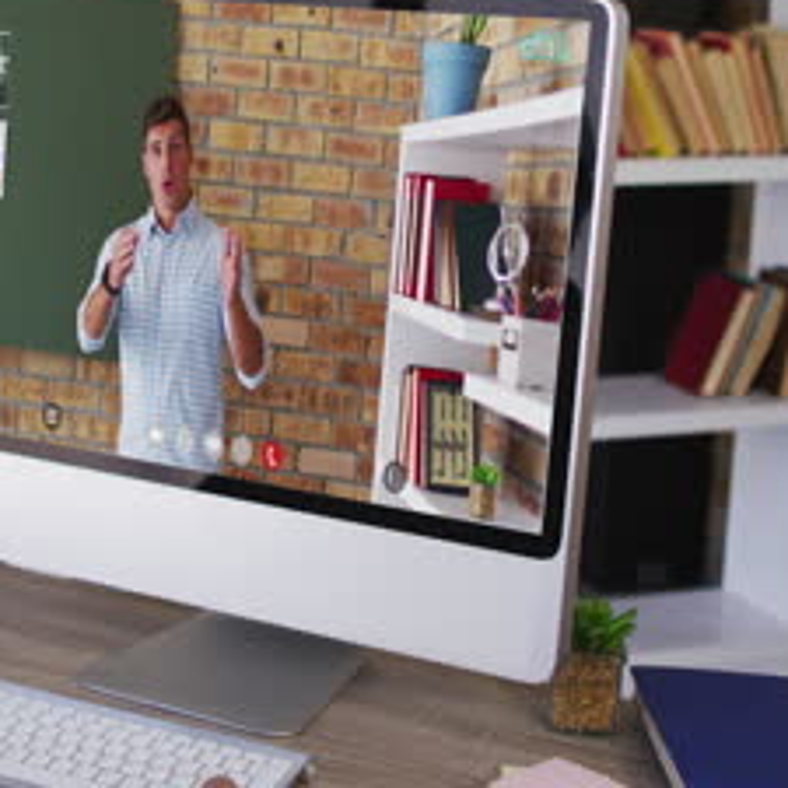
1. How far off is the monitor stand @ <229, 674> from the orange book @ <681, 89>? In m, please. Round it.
1.7
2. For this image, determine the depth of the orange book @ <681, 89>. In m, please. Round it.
3.4
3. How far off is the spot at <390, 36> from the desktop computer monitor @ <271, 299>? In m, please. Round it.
0.2
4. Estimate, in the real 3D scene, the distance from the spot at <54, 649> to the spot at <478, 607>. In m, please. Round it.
0.3
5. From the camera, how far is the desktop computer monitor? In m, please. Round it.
1.9
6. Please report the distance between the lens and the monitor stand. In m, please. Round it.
2.0
